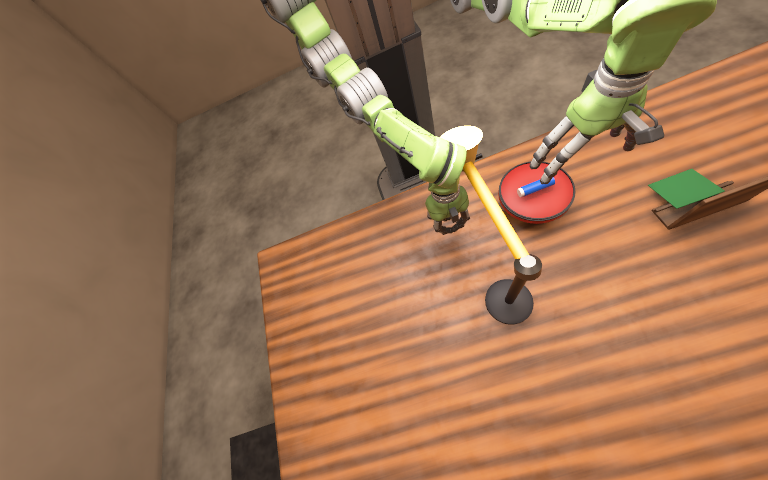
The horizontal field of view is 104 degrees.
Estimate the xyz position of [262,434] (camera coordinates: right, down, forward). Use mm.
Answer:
(-559, 894, 1373)

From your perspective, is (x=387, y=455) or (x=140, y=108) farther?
(x=140, y=108)

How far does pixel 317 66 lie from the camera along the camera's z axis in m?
0.736

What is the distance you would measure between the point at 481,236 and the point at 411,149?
37.5 cm

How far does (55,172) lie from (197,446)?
1.748m

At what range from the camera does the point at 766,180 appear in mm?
588

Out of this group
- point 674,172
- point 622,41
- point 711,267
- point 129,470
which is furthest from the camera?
point 129,470

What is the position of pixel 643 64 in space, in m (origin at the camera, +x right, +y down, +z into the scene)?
(0.301, -0.204, 0.347)

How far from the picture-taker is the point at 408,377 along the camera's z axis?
2.398 ft

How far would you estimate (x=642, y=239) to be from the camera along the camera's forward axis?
720 millimetres

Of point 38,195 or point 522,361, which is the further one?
point 38,195

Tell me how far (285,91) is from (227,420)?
2.588 meters

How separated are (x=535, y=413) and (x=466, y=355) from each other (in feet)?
0.576

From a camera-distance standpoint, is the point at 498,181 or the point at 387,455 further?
the point at 498,181

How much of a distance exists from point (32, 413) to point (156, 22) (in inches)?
101.62

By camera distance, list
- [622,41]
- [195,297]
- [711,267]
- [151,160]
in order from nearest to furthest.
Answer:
[622,41], [711,267], [195,297], [151,160]

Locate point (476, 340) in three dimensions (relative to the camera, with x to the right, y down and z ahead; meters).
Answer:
(0.225, 0.244, 0.725)

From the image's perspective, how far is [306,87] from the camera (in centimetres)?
266.9

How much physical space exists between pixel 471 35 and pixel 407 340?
2.577 m

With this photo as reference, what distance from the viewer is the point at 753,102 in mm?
781

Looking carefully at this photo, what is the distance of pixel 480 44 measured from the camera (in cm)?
232.5

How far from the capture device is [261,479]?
1.299m

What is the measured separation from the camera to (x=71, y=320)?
4.964ft
